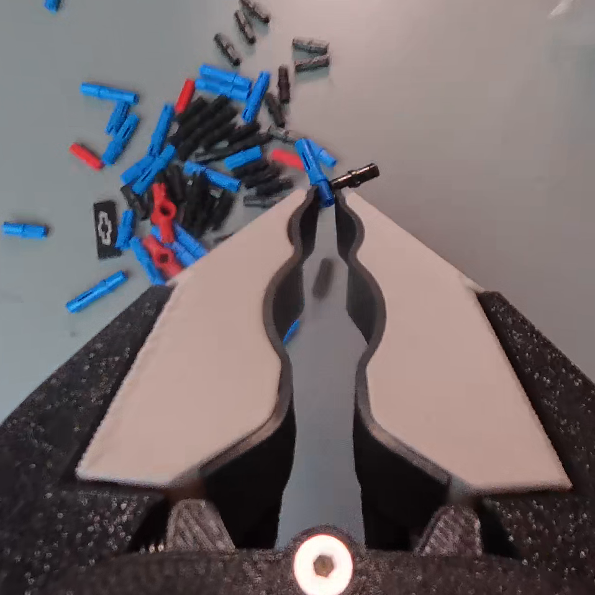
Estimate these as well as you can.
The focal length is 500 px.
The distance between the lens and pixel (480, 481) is 0.07 metres.
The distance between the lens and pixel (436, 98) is 0.21 metres.
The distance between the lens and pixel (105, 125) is 0.21 metres.
